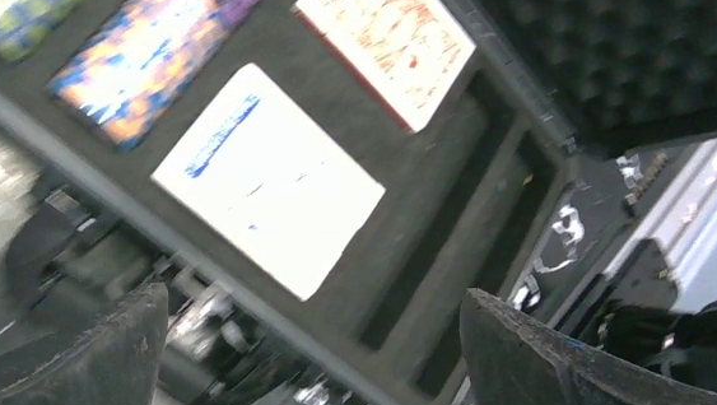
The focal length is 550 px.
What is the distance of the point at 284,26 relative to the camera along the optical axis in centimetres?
26.1

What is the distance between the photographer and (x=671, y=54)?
0.31 m

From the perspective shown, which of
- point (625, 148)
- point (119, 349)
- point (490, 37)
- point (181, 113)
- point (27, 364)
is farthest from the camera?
point (625, 148)

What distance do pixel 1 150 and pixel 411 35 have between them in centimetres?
20.9

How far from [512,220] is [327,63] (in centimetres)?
17.0

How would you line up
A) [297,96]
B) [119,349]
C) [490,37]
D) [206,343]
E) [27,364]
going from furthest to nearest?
1. [490,37]
2. [206,343]
3. [297,96]
4. [119,349]
5. [27,364]

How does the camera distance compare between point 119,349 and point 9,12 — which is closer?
point 119,349

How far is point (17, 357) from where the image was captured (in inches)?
3.52

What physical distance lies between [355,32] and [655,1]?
156 mm

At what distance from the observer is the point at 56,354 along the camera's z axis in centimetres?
9.1

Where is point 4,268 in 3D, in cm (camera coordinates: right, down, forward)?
(-16.2, 3.0, 23.7)

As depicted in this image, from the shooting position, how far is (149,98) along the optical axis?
0.21 meters

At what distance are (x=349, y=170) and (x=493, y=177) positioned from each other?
0.12 metres

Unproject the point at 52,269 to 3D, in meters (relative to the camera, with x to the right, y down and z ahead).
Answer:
(-0.134, 0.029, 0.230)

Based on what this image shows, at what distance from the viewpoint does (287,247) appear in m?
0.25

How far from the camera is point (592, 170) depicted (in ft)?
1.54

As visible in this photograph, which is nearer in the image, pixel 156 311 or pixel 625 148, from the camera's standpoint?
pixel 156 311

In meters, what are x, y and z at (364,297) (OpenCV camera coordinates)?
(0.003, 0.052, 0.301)

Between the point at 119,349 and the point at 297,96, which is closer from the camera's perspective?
the point at 119,349

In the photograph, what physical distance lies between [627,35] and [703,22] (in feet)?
0.12

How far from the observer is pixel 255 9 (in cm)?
25.3

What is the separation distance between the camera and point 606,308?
0.46m

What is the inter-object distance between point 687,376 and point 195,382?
1.039ft
